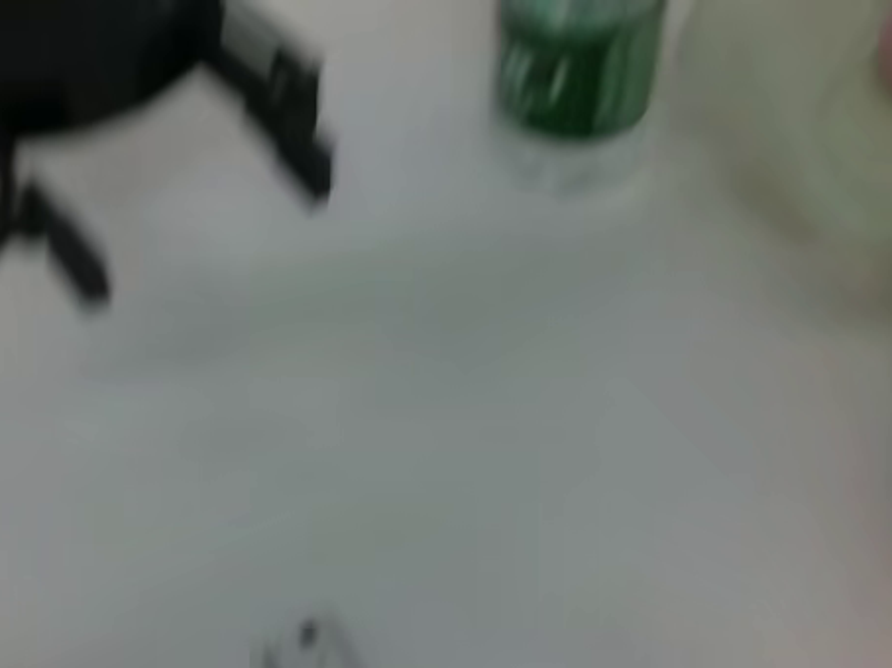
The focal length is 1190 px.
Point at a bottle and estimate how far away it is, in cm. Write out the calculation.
Pixel: (578, 59)
Edges: (496, 95), (651, 95)
Span in pixels = 651 - 496 = 155 px
Real span ≈ 5.6 cm
Distance = focal length * real span / span in pixels = 1190 * 5.6 / 155 = 43.0 cm
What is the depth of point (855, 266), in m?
0.431
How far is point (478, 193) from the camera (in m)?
0.458
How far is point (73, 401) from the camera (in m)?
0.415
